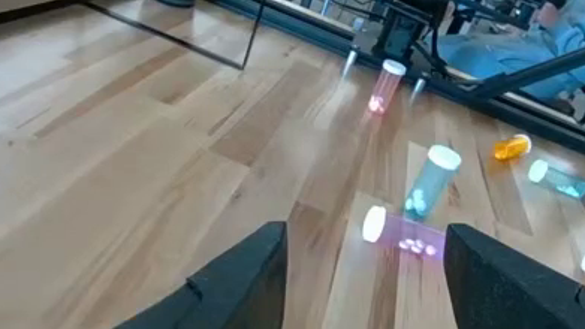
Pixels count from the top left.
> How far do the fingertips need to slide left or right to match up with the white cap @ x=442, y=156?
Best guess: 7.8 cm to the right.
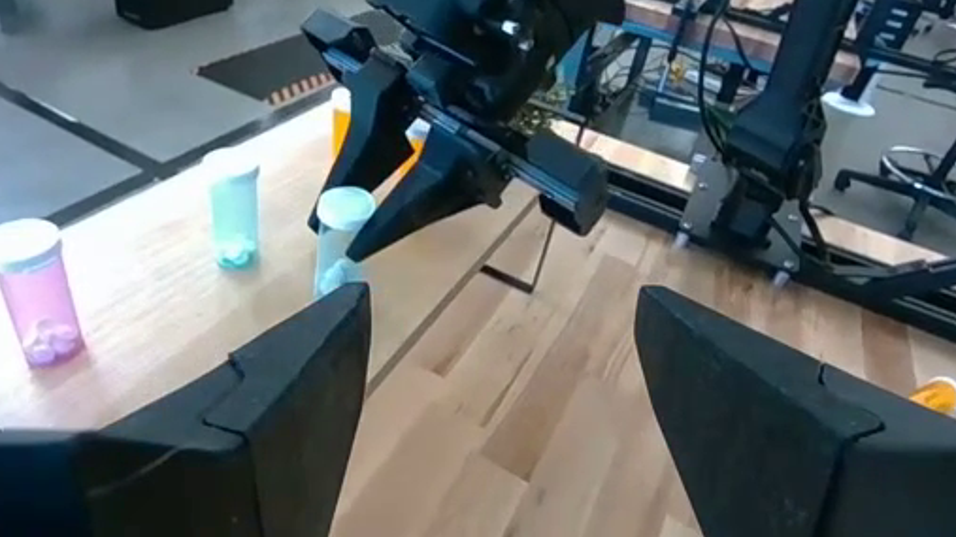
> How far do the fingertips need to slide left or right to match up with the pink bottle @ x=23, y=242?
Best guess: 17.8 cm to the left.
